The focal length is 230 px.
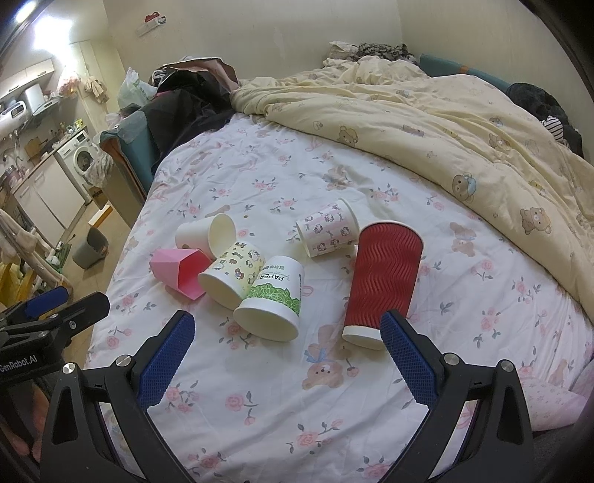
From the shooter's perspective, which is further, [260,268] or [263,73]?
[263,73]

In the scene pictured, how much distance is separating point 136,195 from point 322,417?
0.70m

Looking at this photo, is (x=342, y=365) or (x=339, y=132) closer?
(x=342, y=365)

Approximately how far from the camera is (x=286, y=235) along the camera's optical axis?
0.36m

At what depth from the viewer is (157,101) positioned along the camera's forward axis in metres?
0.60

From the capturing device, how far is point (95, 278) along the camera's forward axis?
1062mm

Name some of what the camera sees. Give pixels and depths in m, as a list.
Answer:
- tall red ribbed cup [382, 282]: 0.219 m
- pink patterned cup [329, 227]: 0.285 m
- green-printed paper cup [273, 301]: 0.221 m
- yellow bear-print duvet [446, 123]: 0.420 m
- plain white cup [204, 234]: 0.301 m
- yellow cartoon cup [232, 275]: 0.254 m

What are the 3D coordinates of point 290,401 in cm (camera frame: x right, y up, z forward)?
(0.2, -15.9, 19.7)

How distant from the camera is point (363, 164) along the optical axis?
0.44m

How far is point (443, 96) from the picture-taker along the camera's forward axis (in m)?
0.52

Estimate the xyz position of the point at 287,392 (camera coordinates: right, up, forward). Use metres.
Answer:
(-0.001, -0.152, 0.206)

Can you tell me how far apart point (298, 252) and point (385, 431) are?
26.2 cm

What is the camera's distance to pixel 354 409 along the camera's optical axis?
0.17 metres

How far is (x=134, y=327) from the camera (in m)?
0.27

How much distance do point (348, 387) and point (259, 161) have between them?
501 mm

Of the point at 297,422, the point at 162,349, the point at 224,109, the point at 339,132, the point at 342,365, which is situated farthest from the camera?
the point at 224,109

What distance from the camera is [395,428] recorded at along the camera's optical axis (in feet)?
0.49

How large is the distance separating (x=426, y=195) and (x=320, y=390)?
0.35m
